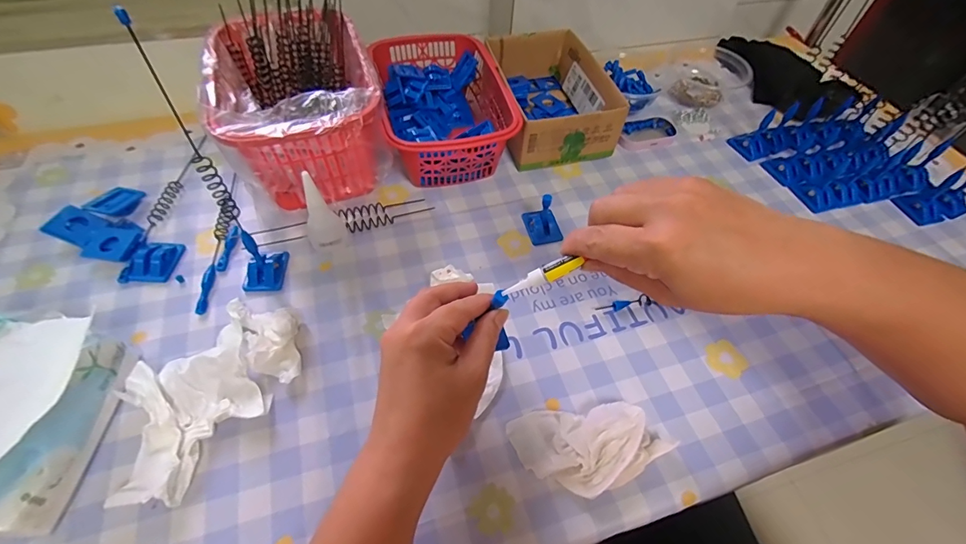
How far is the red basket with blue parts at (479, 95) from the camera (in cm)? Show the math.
Edges: (382, 118), (524, 118)
Real span: about 17.1 cm
Span in pixels = 524 - 382 = 142 px
Focal length: about 420 px
Depth = focal length * real span / span in pixels = 420 * 17.1 / 142 = 50.6 cm
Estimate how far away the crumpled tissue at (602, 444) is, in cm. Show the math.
Edges: (519, 459), (678, 442)
Real span: about 12.3 cm
Span in pixels = sqrt((678 - 519)^2 + (459 - 442)^2) = 160 px
Depth = focal length * real span / span in pixels = 420 * 12.3 / 160 = 32.3 cm
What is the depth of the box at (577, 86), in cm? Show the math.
Edges: (549, 30), (577, 162)
Real span: about 17.0 cm
Span in pixels = sqrt((577 - 549)^2 + (162 - 30)^2) = 135 px
Depth = focal length * real span / span in pixels = 420 * 17.0 / 135 = 52.9 cm
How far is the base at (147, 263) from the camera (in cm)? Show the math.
Edges: (118, 281), (185, 246)
Real span: about 7.3 cm
Span in pixels = sqrt((185 - 118)^2 + (281 - 246)^2) = 76 px
Depth = focal length * real span / span in pixels = 420 * 7.3 / 76 = 40.3 cm
